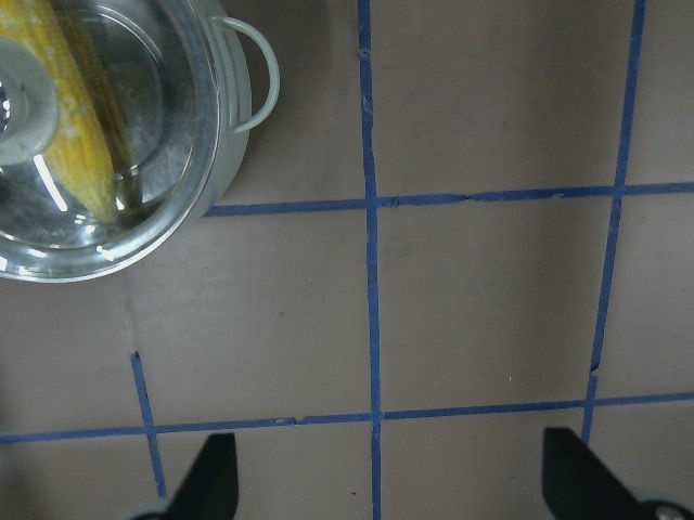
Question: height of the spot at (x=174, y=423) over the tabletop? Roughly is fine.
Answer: 0 cm

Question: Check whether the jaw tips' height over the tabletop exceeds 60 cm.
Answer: No

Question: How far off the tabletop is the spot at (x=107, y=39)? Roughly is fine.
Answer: 4 cm

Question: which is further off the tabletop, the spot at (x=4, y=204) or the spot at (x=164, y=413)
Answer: The spot at (x=4, y=204)

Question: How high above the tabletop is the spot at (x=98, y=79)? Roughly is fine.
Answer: 4 cm

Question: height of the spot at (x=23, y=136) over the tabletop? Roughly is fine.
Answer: 17 cm

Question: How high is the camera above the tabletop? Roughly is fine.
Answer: 46 cm

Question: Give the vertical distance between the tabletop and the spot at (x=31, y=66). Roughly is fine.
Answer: 16 cm

